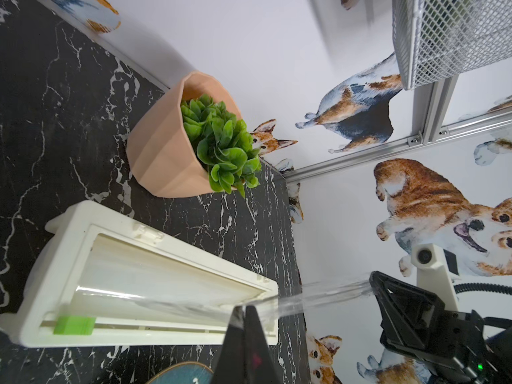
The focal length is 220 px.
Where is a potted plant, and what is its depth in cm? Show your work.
Pixel: (179, 144)
Endpoints: (157, 101), (221, 190)
Size in the image = √((221 - 157)² + (190 - 101)²) = 110 px
Actual size ≈ 11.5 cm
Depth = focal length × actual size / size in the image = 220 × 11.5 / 110 = 23.0 cm
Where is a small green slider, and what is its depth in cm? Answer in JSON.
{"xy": [71, 324], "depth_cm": 14.6}
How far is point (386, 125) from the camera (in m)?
0.583
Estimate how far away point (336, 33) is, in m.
0.344
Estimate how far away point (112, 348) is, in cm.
23.2
